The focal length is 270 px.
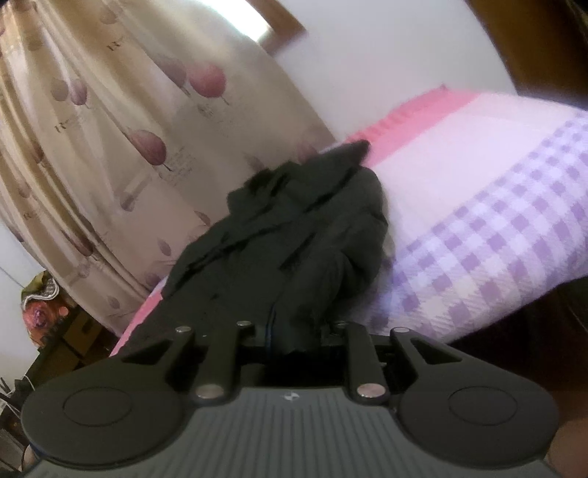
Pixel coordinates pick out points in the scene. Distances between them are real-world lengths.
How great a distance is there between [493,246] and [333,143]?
628 millimetres

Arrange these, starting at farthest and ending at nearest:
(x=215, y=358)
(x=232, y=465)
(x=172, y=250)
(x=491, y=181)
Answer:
(x=172, y=250)
(x=491, y=181)
(x=215, y=358)
(x=232, y=465)

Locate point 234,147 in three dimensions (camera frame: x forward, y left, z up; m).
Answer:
(0.725, 0.173, 0.290)

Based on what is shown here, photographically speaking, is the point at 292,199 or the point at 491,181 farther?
the point at 292,199

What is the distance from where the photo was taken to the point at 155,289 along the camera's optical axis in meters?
0.969

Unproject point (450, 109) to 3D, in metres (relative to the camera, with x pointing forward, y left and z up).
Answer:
(0.405, -0.291, 0.264)

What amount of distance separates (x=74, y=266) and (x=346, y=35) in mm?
1520

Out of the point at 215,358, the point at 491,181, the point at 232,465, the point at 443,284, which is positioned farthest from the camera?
the point at 491,181

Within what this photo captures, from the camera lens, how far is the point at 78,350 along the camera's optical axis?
967mm

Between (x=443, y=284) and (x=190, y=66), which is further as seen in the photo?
(x=190, y=66)

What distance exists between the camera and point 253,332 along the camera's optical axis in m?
0.097

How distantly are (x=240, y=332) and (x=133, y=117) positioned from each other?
0.854 m

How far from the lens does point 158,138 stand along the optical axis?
2.294 feet

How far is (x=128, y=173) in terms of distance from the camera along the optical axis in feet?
2.692

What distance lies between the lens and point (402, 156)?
38.4 centimetres

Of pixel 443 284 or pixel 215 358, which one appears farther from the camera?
pixel 443 284

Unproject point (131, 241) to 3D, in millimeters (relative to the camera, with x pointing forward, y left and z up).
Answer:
(950, 653, 32)

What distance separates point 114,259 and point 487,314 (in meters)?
1.181

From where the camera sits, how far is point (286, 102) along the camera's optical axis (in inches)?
26.20

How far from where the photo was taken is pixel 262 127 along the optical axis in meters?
0.696

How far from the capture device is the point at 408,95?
0.619 meters

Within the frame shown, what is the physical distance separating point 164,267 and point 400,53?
1125mm

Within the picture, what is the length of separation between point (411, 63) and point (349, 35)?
0.598 feet
